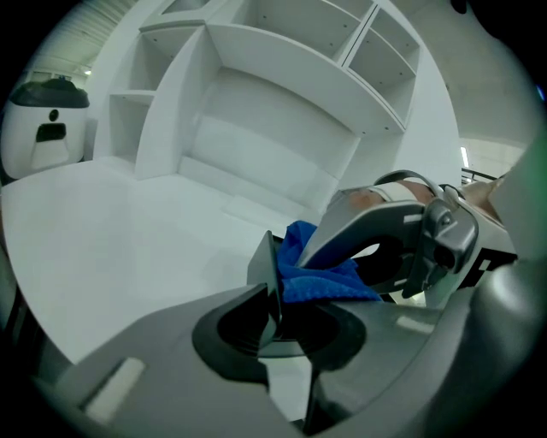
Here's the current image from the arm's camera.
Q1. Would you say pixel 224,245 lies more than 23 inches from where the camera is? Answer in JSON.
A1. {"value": false}

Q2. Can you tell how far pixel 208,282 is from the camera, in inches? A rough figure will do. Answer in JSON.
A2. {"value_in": 6}

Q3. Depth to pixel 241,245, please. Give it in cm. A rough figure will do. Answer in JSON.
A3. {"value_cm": 26}

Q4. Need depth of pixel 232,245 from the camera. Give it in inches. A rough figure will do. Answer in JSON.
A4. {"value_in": 10}

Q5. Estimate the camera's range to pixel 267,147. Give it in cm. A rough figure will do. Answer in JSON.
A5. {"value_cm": 49}

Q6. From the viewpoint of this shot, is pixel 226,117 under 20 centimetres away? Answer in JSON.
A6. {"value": false}

